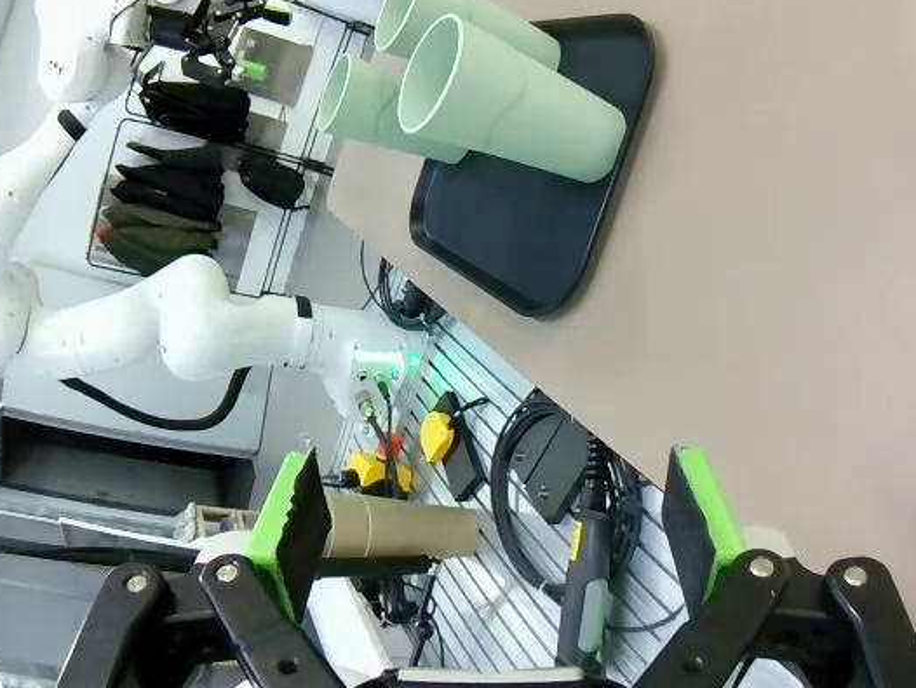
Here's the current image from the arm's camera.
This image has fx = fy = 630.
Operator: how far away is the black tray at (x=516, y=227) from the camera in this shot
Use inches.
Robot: 22.5 inches
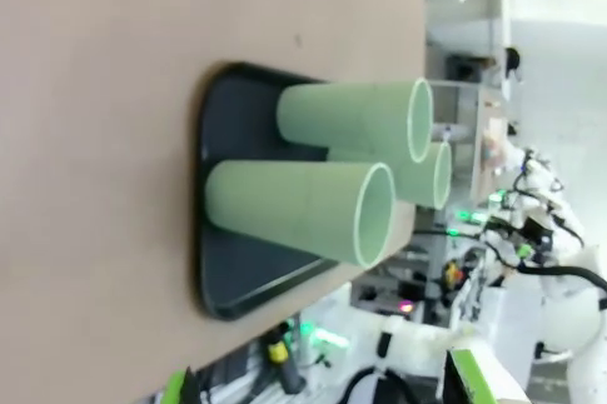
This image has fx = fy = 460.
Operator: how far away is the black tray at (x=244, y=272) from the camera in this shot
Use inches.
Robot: 19.3 inches
